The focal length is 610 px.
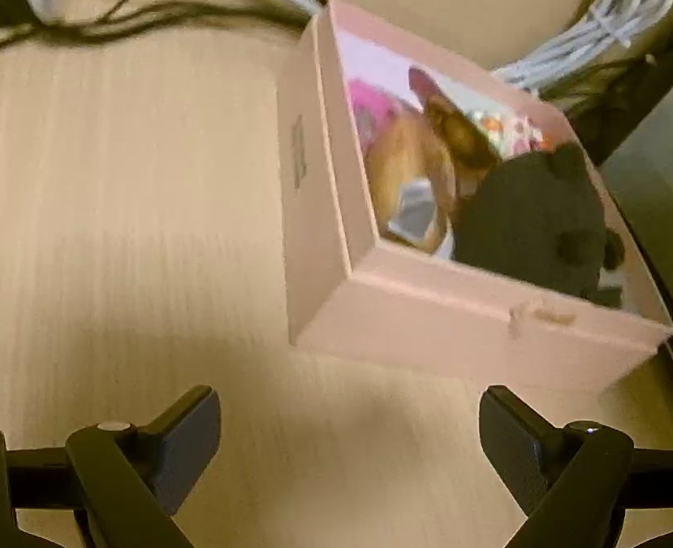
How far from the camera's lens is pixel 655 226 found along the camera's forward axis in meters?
0.404

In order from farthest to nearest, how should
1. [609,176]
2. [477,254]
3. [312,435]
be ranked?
[609,176] → [477,254] → [312,435]

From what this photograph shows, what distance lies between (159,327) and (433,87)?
22.3cm

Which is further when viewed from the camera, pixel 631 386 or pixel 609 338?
pixel 631 386

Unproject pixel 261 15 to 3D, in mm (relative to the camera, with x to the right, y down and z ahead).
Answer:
(-50, -169, 373)

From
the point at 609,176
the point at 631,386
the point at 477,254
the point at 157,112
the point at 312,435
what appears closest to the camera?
the point at 312,435

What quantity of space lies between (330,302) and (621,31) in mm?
325

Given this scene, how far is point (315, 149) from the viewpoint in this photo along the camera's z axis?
0.283 meters

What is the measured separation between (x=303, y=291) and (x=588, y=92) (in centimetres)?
34.3

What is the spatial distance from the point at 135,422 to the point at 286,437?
0.058m

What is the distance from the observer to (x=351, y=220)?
0.236 meters

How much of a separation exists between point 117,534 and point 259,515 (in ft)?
0.465

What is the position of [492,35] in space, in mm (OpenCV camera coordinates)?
(119, -182, 433)

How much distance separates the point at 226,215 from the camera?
0.927ft

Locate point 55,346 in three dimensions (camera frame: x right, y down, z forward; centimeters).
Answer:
(-10.0, 2.7, 20.1)

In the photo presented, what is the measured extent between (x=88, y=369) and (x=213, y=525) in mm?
70

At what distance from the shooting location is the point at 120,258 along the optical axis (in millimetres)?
238

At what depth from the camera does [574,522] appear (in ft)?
0.234

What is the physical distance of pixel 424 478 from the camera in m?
0.245

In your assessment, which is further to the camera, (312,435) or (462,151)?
(462,151)

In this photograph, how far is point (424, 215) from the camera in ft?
0.914

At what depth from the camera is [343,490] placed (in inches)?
8.81

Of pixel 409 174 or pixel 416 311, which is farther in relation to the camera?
pixel 409 174
